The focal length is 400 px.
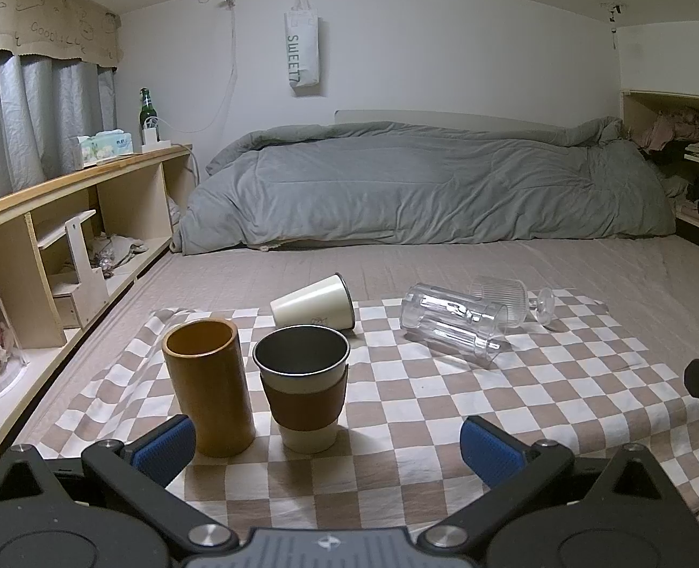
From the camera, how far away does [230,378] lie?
0.337 metres

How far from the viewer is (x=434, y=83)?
57.49 inches

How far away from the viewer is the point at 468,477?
13.38 inches

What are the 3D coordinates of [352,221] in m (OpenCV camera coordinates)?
(0.010, -0.188, 1.191)

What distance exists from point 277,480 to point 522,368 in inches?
13.15

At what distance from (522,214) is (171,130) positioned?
1352 mm

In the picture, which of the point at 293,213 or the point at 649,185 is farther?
the point at 649,185

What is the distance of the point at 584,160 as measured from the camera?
4.739 feet

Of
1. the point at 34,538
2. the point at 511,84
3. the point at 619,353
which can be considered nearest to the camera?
the point at 34,538

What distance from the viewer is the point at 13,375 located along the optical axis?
48.2 centimetres

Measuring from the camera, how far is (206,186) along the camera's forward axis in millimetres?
1185

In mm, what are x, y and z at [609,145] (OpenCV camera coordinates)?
(1174, -655, 1465)

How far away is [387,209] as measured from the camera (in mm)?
1209

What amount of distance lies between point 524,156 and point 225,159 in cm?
110.4

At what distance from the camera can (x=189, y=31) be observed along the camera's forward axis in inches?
50.30

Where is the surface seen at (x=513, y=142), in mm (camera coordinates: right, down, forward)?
(653, -573, 1435)

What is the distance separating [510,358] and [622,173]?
54.15 inches

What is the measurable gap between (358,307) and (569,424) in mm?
380

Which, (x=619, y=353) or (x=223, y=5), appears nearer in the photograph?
(x=619, y=353)

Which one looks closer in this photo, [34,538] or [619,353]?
[34,538]

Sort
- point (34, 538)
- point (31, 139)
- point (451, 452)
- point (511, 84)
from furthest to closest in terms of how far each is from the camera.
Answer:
point (511, 84)
point (31, 139)
point (451, 452)
point (34, 538)

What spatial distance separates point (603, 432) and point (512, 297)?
249 mm

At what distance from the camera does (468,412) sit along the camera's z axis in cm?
41.1
